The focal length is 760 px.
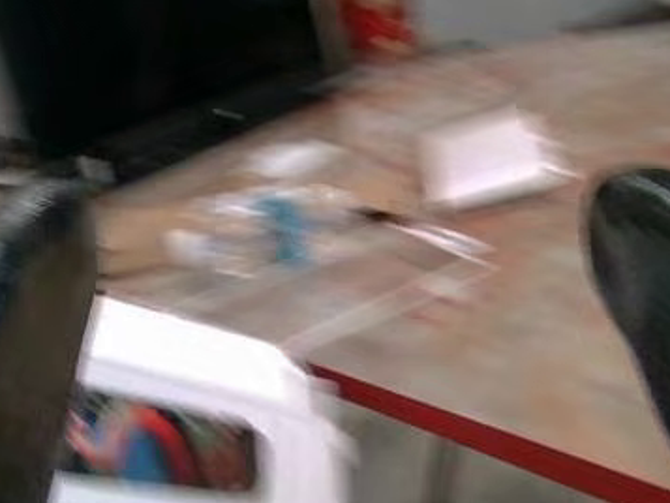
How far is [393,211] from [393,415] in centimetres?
30.1

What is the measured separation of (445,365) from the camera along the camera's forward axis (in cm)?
41.3

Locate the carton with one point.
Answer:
(182, 457)

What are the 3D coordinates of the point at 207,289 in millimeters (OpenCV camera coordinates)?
(-99, 29, 571)

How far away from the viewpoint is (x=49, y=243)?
7.6 centimetres

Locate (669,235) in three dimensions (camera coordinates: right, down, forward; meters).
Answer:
(0.035, -0.002, 0.083)

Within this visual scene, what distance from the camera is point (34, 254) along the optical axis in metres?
0.072

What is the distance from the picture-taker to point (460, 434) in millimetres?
358

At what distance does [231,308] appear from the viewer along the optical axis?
536 millimetres

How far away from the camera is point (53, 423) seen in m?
0.081

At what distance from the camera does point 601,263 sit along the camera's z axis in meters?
0.103

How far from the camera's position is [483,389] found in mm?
387

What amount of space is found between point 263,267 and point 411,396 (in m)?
0.184
